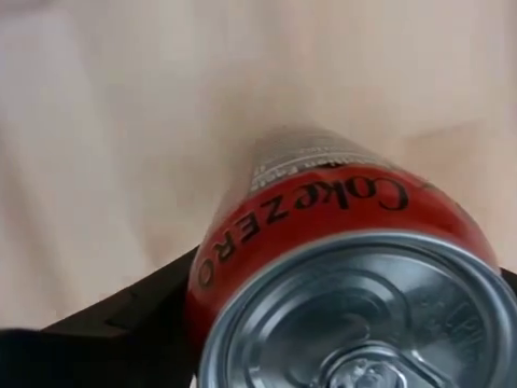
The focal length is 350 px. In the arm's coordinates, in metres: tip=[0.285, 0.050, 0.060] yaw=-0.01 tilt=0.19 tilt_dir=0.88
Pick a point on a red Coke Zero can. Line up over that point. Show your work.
Red Coke Zero can: pixel (351, 281)
Spot straight below the gripper: (329, 254)
Gap right in the image ≈ -0.006 m (as if seen from straight overhead; perspective puts the point's pixel right of the landing spot)
Gap up in the image ≈ 0.013 m (as if seen from straight overhead; perspective puts the point's pixel below the landing spot)
Image right, in the arm's axes = (cos(yaw), sin(yaw)) = (cos(-0.01), sin(-0.01)) = (1.000, -0.010)
Image up, in the arm's axes = (-sin(yaw), cos(yaw)) = (0.010, 1.000)
Move = gap right × image right + gap up × image up = -0.006 × (1.000, -0.010) + 0.013 × (0.010, 1.000) = (-0.006, 0.013) m
Goal = tip + move = (0.285, 0.050) + (-0.006, 0.013) = (0.279, 0.063) m
Length of the move = √((-0.006)² + 0.013²) = 0.014 m
Lined up already (within 0.02 m)? 0.014 < 0.02, so yes
